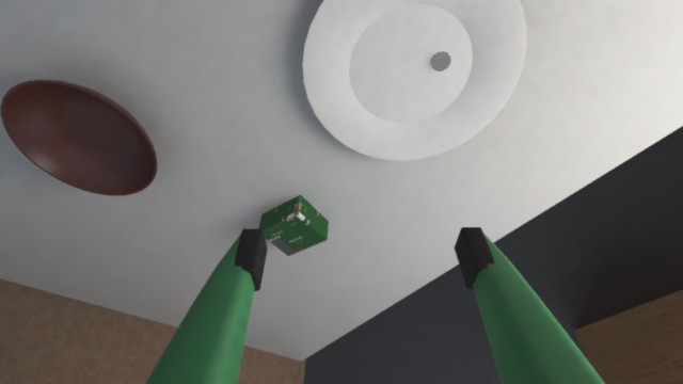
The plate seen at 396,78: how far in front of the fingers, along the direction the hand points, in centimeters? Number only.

25.0

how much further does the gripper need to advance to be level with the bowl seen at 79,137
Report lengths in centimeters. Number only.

26.4

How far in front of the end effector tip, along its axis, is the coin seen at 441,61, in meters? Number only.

0.247

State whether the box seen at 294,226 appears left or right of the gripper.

left

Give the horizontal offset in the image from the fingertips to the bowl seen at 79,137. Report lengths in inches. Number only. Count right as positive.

-12.9

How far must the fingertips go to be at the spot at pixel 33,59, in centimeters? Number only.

42.4

